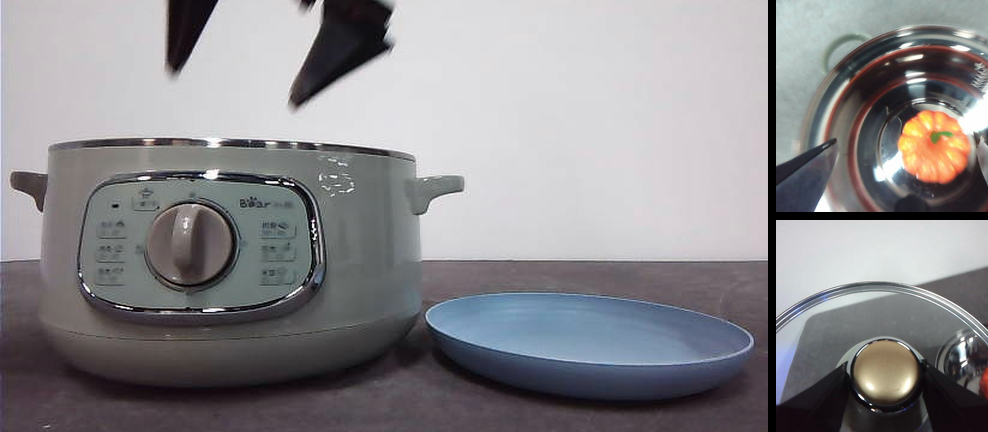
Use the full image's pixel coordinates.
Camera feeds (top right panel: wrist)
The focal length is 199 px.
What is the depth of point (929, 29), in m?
0.20
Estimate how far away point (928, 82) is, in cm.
25.1
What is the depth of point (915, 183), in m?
0.24
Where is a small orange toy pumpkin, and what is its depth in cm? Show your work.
Position in the image: (935, 147)
Opposite edges: (902, 133), (967, 161)
Span in the image = sqrt((967 - 902)**2 + (161 - 133)**2) = 71 px
True span ~ 7.2 cm
Depth = focal length * true span / span in the image = 199 * 7.2 / 71 = 20.2 cm
